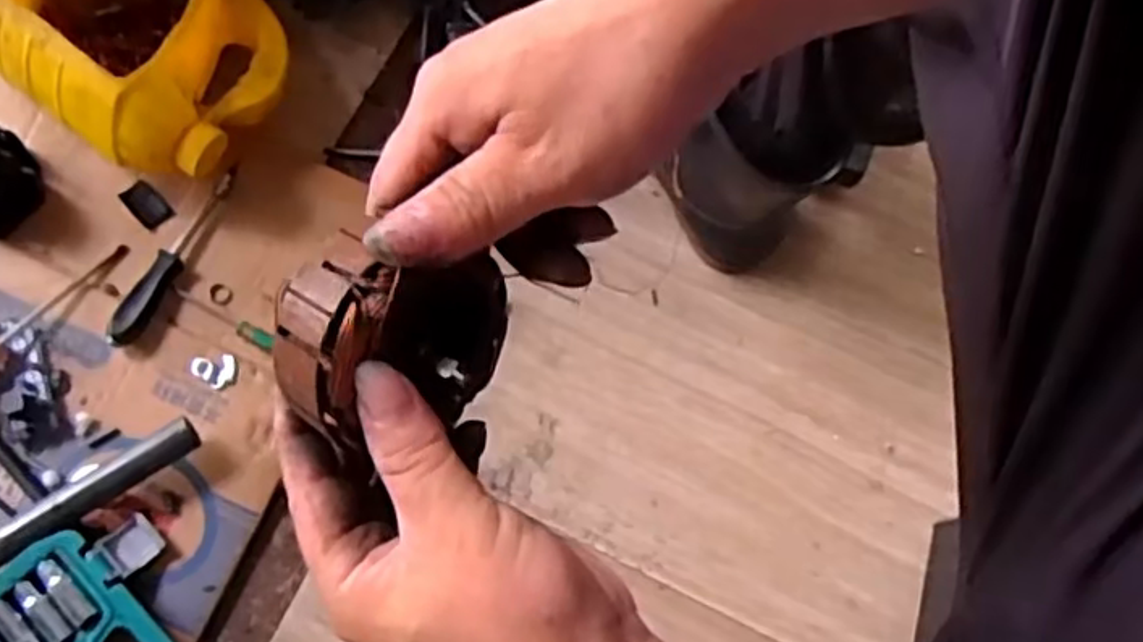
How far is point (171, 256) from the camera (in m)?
0.708
